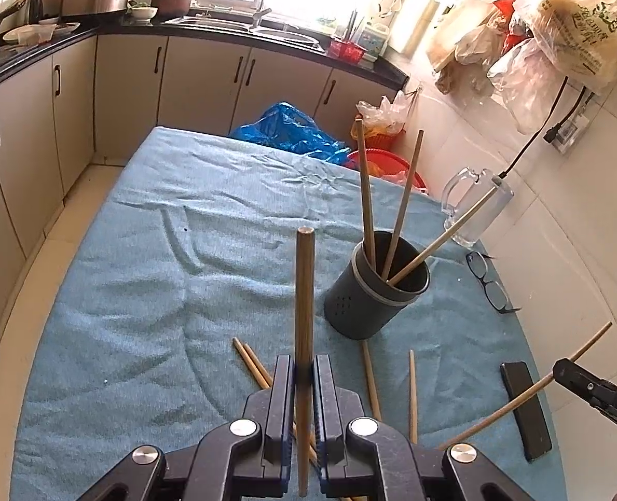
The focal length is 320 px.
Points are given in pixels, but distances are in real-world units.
distance pixel [140, 64] to pixel [260, 448] ... 154.1 cm
pixel [361, 362] distance from viewpoint ... 32.9 cm
pixel [199, 352] observed depth ... 27.3 cm
distance from camera to pixel [380, 236] ... 33.0 cm
measured distance pixel [361, 362] to pixel [199, 352] ... 17.2 cm
lens-to-pixel [229, 406] distance ... 24.8 cm
